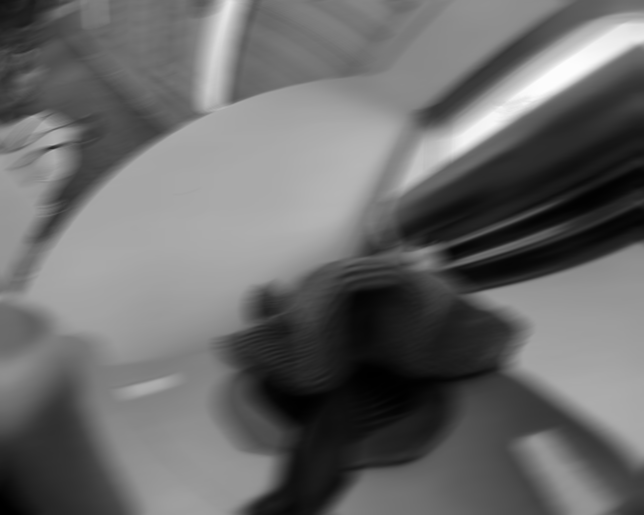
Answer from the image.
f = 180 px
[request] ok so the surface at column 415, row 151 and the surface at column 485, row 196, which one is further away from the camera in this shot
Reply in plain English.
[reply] Probably the surface at column 415, row 151.
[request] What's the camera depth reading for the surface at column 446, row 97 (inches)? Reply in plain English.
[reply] Looks like 20.1 inches.
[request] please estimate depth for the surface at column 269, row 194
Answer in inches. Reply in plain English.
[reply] 8.0 inches.
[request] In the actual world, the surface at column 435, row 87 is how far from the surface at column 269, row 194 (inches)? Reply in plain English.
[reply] Somewhere around 36.3 inches.
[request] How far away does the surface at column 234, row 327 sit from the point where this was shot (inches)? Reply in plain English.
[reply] Maybe 6.0 inches.
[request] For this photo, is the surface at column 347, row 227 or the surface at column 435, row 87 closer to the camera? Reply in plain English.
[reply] The surface at column 347, row 227 is closer to the camera.
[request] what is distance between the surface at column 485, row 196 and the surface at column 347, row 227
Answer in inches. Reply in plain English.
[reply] Around 6.6 inches, point to point.
